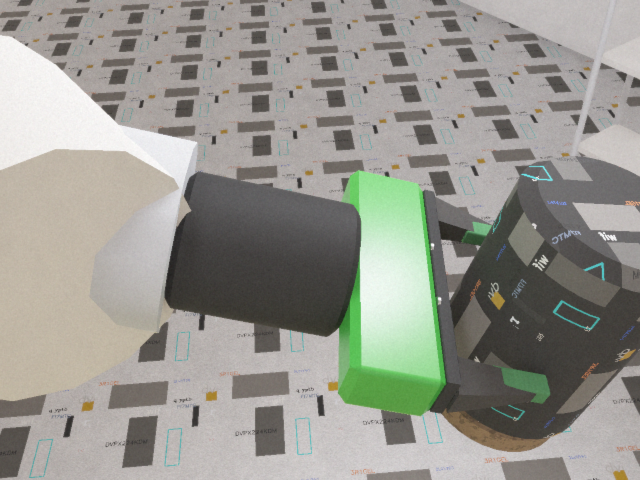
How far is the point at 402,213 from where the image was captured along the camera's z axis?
0.332m

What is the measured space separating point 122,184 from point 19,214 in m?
0.036

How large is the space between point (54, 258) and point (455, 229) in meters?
0.193

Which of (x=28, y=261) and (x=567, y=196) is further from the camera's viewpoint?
(x=567, y=196)

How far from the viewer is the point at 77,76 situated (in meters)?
2.564

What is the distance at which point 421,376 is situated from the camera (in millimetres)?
263

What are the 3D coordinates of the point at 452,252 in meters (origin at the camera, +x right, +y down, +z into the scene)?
(0.343, 0.032, 1.786)

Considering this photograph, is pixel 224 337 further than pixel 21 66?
Yes

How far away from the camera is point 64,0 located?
3109 mm

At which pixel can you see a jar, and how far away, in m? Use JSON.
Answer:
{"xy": [553, 296], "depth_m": 0.270}

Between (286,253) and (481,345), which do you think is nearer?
(286,253)

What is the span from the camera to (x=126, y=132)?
28.1 cm

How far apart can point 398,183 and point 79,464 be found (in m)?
1.224

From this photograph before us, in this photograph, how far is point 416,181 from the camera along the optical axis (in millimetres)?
2020

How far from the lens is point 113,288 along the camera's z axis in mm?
263

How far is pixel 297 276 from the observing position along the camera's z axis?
10.96 inches

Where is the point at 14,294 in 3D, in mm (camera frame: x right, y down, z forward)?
(-108, 19, 244)

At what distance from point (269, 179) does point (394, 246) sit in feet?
5.752
